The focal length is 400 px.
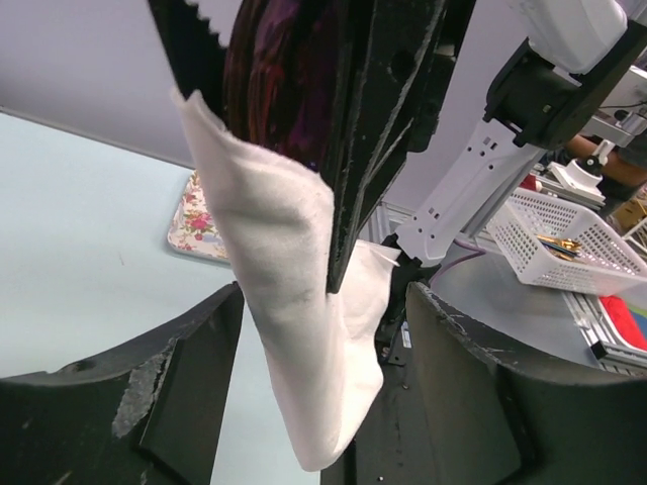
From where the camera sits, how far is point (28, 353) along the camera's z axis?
1.384ft

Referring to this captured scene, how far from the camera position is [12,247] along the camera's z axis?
1.649ft

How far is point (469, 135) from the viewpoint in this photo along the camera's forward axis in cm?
78.8

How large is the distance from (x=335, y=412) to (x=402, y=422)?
393 millimetres

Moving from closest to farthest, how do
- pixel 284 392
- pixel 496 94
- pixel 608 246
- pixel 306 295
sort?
pixel 306 295 < pixel 284 392 < pixel 496 94 < pixel 608 246

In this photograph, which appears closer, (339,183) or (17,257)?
(339,183)

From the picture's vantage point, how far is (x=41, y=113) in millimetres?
746

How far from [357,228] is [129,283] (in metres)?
0.46

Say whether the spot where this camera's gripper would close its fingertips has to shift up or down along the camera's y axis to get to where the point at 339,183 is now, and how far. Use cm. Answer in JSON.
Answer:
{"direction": "up", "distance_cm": 3.9}

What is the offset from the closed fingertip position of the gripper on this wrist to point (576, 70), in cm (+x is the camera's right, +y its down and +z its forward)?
(23.0, -17.8, 20.8)

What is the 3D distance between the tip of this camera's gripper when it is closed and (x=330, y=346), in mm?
21

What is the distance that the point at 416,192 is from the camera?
876 millimetres

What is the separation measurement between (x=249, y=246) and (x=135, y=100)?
2.488ft

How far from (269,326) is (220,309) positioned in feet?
0.05

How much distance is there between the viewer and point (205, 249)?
1.994 feet

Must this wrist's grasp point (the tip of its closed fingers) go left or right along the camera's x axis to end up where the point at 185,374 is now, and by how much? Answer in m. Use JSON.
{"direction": "left", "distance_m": 0.031}

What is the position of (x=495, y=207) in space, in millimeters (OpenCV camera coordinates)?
(339, -76, 791)

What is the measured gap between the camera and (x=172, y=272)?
1.840ft

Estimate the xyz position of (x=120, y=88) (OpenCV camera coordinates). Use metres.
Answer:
(-0.377, -0.287, 0.715)

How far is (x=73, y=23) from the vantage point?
0.65 metres

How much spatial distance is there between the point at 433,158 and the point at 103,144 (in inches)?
24.93

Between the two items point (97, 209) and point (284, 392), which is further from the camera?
point (97, 209)

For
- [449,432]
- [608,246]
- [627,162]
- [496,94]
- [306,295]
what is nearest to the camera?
[449,432]

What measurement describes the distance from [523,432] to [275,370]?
9.7 centimetres

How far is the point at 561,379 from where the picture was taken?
0.200 ft

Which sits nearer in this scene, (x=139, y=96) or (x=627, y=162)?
(x=139, y=96)

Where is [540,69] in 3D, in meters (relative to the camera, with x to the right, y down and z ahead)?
(0.216, -0.178, 0.395)
